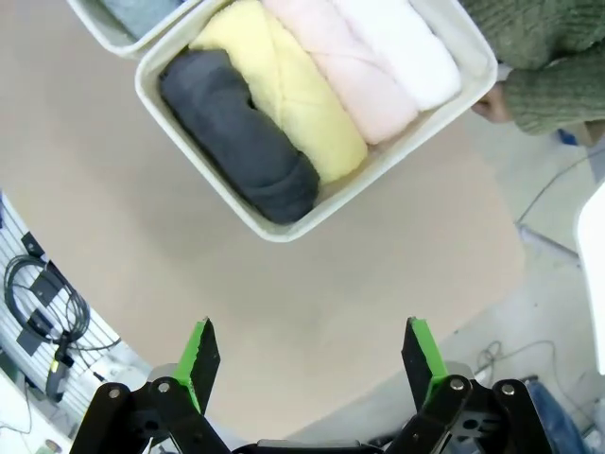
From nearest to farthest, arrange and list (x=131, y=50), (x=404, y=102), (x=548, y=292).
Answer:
(x=131, y=50), (x=404, y=102), (x=548, y=292)

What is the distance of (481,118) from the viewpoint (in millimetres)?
1320

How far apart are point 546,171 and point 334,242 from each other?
5.180ft

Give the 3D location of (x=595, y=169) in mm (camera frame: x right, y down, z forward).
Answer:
(1692, -374, 1435)

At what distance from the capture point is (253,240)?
1.453ft

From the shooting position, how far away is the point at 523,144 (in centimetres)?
136.6

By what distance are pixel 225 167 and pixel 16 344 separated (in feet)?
2.682

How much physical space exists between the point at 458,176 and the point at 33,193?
2.038 ft

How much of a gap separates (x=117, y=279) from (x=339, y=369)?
0.367 m

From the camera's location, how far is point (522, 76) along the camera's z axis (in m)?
0.375

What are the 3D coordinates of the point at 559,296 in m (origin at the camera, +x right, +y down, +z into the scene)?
(1.538, 0.373, 1.627)

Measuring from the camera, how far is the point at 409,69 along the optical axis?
31.7 centimetres

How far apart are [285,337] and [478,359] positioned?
1679mm

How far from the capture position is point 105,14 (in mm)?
260

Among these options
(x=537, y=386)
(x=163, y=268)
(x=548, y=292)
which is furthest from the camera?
(x=537, y=386)

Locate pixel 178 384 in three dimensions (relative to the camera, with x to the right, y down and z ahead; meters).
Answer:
(-0.039, 0.046, 0.094)

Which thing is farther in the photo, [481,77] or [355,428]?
[355,428]

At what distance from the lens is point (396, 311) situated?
49.0cm

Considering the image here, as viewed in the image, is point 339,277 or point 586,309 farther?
point 586,309

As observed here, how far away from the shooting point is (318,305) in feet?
1.566

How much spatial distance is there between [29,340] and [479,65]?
992mm

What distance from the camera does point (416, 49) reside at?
310 millimetres

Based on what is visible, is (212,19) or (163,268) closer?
(212,19)
